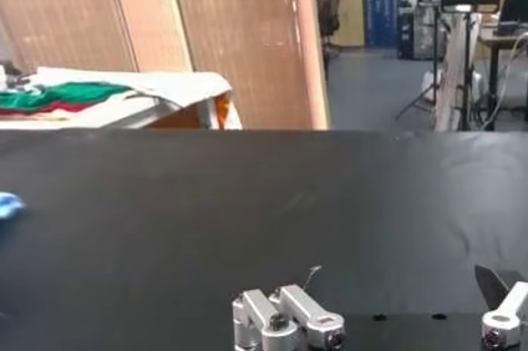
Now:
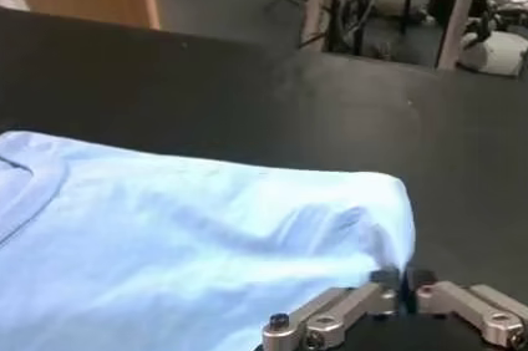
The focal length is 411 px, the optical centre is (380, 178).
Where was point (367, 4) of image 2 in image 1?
[498, 99]
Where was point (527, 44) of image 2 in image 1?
out of view
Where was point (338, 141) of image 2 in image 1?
out of view
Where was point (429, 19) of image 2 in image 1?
out of view
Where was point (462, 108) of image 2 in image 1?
out of view
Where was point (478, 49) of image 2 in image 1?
out of view
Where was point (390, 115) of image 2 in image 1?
out of view
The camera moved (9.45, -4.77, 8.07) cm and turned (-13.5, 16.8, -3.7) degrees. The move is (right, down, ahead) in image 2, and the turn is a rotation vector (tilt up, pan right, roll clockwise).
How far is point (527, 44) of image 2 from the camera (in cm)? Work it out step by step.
Same point in image 1: out of view, so can't triangulate
Depth by eye ≈ 268.1 cm
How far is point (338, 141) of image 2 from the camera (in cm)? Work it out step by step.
Same point in image 1: out of view, so can't triangulate
Depth by eye ≈ 39.4 cm
